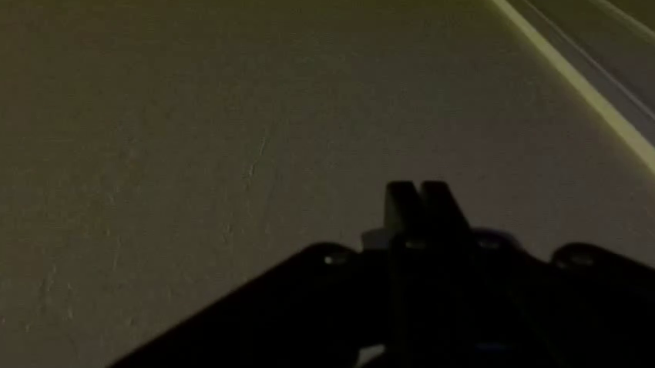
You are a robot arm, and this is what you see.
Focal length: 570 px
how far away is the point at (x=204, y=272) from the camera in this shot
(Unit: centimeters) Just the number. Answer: 30.9
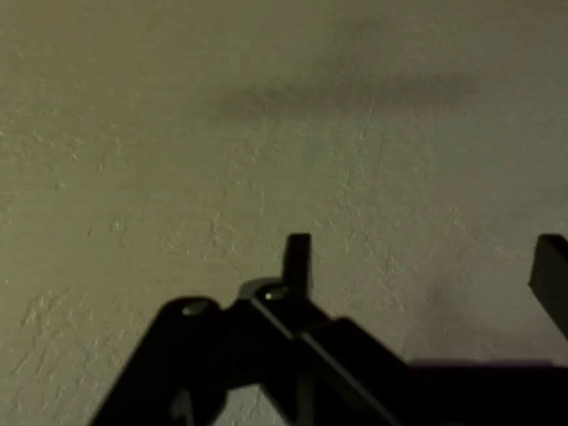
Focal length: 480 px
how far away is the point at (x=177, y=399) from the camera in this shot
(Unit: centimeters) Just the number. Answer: 8.6
